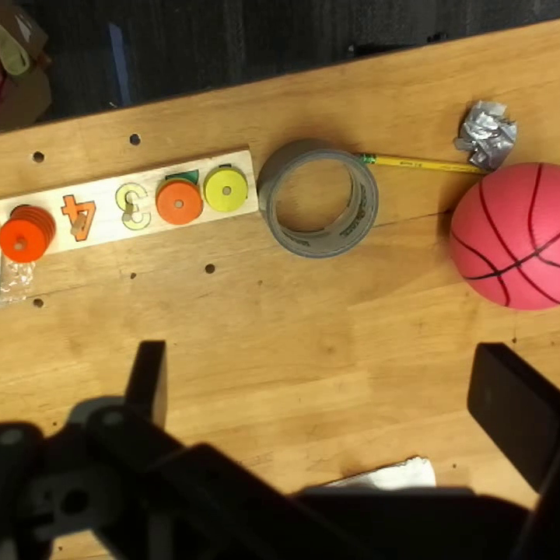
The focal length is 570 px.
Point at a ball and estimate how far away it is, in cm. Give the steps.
Location: (533, 220)
Opposite edges: (532, 163), (532, 309)
Size in pixels = 309 - 163 = 146 px
Actual size: about 11.5 cm
Depth = focal length * actual size / size in pixels = 570 * 11.5 / 146 = 44.9 cm
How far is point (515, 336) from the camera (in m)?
0.57
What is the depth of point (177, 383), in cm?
56.3
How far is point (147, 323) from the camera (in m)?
0.53
